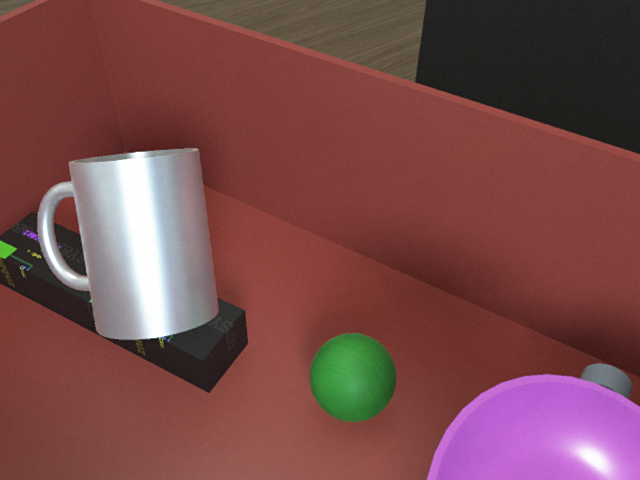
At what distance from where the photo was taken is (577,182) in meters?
0.396

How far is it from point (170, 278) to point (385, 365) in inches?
5.63

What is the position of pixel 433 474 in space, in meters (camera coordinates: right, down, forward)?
(0.041, 0.086, 0.238)

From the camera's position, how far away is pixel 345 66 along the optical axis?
0.437 m

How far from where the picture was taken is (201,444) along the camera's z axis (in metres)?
0.419

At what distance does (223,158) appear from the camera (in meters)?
0.566

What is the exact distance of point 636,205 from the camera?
38.4 centimetres

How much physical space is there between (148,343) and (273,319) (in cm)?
9.6

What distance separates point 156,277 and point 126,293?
20 millimetres

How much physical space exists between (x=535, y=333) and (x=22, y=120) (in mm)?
436

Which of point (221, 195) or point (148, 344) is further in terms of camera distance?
point (221, 195)

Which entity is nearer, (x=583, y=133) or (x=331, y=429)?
(x=331, y=429)

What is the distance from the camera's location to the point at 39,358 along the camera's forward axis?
46.5 centimetres

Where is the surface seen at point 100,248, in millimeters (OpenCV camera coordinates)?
(-126, 5, 372)

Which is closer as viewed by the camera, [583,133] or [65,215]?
[65,215]

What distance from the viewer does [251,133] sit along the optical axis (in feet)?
1.730

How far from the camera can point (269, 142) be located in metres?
0.522
